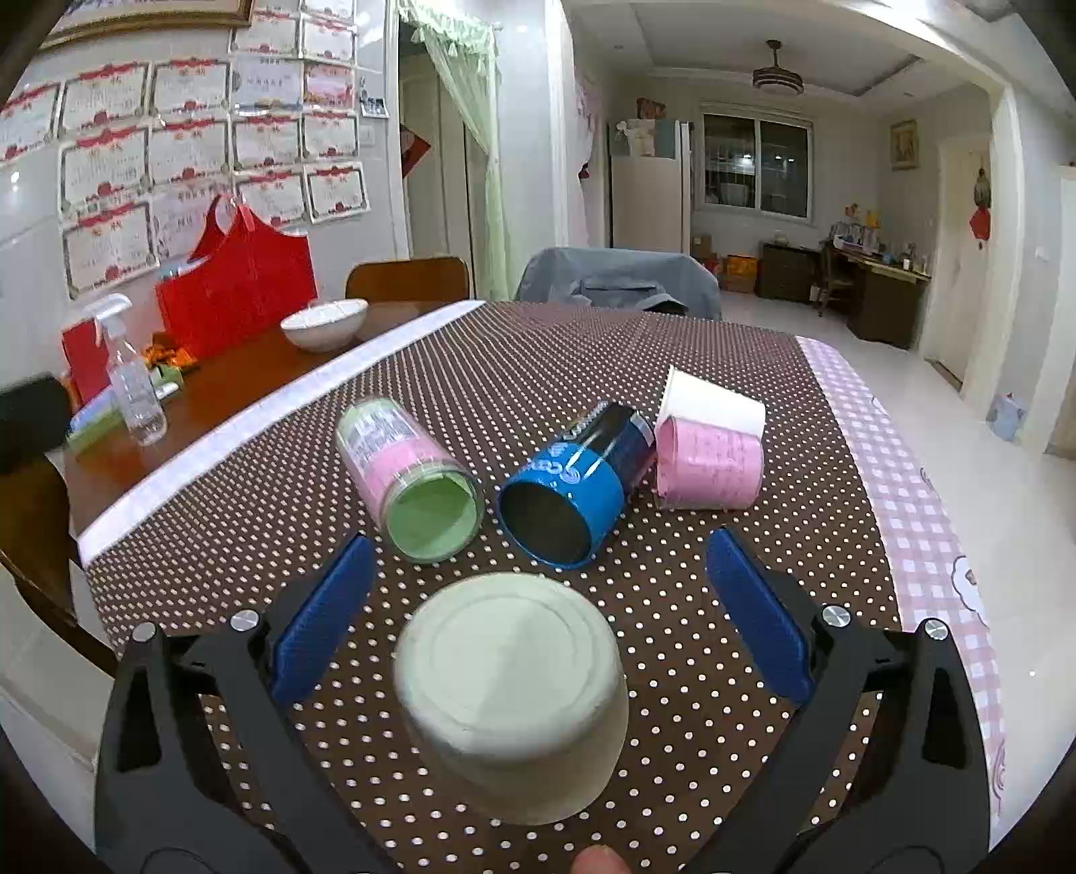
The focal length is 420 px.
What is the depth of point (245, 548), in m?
0.244
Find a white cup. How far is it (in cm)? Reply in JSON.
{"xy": [710, 404], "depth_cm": 29.6}
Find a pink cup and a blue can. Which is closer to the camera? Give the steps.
Pink cup: pixel (710, 464), depth: about 24.8 cm
Blue can: pixel (572, 491), depth: about 21.3 cm
Compare the depths: 21.3 < 24.8
Answer: blue can
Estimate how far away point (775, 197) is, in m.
3.682
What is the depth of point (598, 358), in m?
0.527
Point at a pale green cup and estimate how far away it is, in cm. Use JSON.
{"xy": [512, 700], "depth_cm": 7.9}
